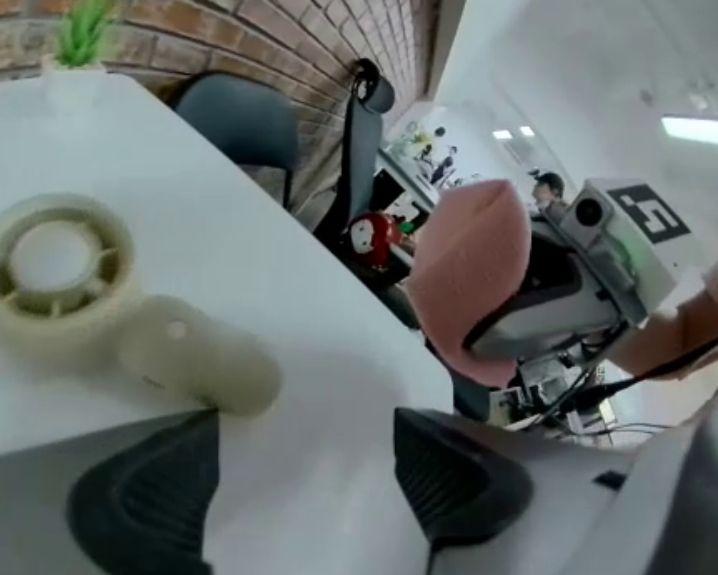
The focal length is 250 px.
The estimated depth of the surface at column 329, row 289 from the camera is 22.9 centimeters.
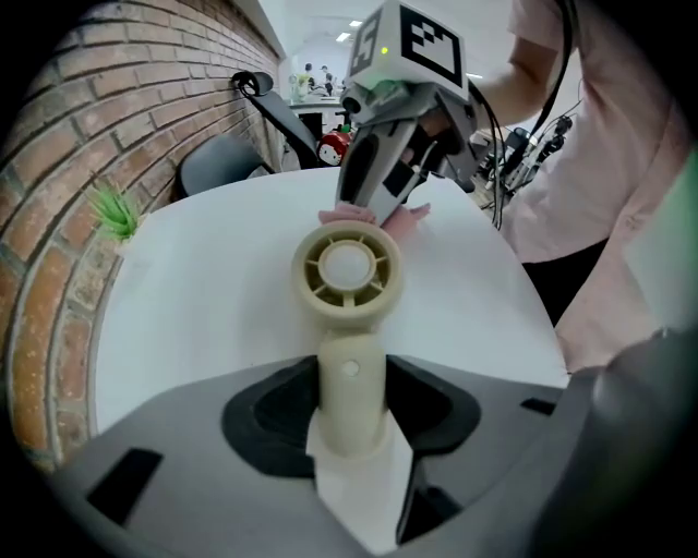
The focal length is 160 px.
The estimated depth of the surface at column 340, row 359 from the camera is 8.3 centimeters.
